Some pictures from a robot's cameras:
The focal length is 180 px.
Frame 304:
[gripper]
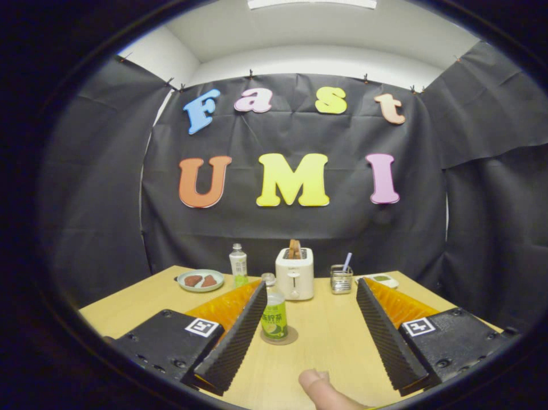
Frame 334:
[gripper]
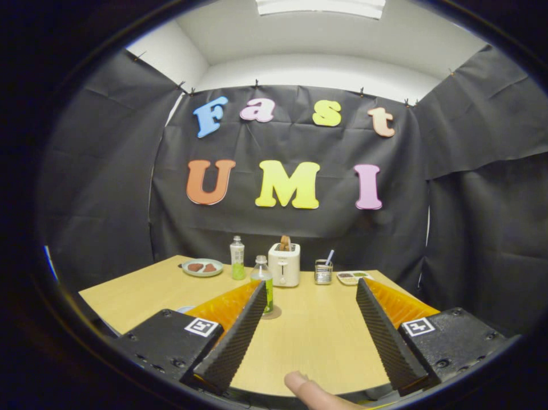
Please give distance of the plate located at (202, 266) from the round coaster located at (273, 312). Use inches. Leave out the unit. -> 18.0
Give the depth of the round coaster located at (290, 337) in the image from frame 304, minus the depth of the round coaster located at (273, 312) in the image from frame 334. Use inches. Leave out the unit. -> -5.2
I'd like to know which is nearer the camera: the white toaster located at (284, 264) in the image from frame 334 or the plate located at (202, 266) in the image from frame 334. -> white toaster
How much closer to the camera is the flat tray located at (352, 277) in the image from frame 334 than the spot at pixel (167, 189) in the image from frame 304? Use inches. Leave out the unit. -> 7.2
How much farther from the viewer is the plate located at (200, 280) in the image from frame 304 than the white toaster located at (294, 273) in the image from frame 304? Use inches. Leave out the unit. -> 4.4
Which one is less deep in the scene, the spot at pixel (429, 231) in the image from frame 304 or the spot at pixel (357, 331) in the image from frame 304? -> spot at pixel (357, 331) in the image from frame 304
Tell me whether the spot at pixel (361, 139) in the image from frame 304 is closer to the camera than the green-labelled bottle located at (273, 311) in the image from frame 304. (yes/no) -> no
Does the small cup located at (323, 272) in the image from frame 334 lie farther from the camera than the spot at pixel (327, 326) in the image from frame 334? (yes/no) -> yes
